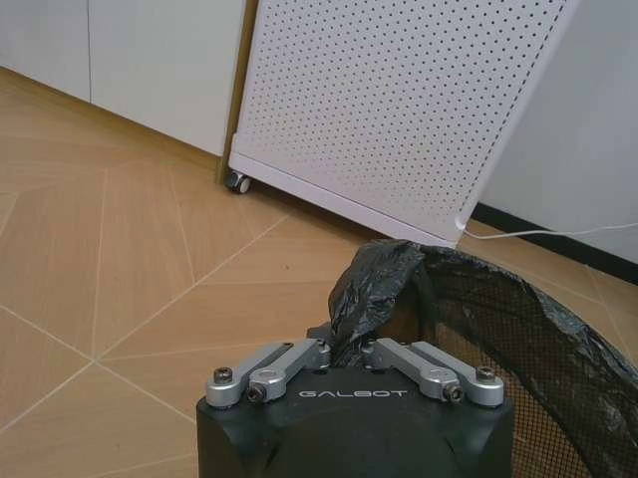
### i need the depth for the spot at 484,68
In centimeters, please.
67.3 cm

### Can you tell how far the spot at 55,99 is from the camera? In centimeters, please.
111.0 cm

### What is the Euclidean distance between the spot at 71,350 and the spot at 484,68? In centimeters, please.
75.9 cm

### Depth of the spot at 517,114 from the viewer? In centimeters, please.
68.9 cm

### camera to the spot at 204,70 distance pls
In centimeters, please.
86.2 cm

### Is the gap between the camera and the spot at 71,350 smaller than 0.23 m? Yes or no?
No

